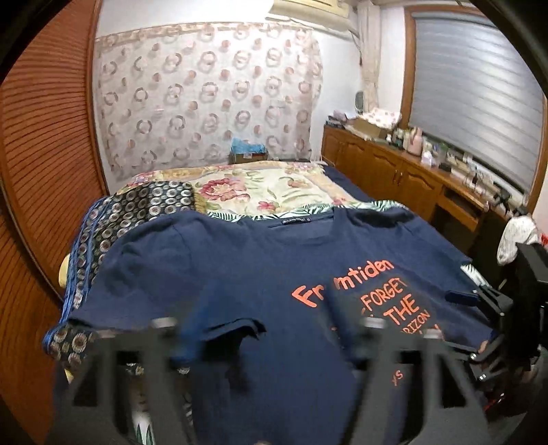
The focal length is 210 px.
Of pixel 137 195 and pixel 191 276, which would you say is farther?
pixel 137 195

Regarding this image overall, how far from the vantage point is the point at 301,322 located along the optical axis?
0.234 meters

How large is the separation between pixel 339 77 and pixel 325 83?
0.206 m

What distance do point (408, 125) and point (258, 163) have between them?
1.547 m

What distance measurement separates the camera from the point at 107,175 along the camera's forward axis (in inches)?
63.99

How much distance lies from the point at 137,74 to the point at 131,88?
140mm

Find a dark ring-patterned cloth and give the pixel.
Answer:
(137, 208)

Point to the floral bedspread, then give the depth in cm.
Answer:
(260, 188), 111.2 cm

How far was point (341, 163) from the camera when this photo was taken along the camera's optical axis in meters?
1.993

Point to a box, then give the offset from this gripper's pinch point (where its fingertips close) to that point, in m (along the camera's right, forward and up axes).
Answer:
(248, 152), offset (-0.175, 1.729, 0.755)

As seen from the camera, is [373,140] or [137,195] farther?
[373,140]

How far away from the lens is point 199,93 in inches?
61.12

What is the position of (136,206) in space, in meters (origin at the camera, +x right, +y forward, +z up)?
(-0.185, 0.256, 0.034)

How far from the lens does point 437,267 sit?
31.4 cm

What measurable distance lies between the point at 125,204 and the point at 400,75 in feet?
7.769

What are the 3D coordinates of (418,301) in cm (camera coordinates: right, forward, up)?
(23.2, 25.3, -10.9)

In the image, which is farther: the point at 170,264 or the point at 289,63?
the point at 289,63

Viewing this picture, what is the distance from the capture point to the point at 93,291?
0.475 feet

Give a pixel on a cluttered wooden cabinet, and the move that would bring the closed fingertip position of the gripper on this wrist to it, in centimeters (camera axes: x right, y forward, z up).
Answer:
[394, 164], offset (98.5, 125.5, 54.8)

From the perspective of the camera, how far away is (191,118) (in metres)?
1.666

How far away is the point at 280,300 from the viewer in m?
0.259
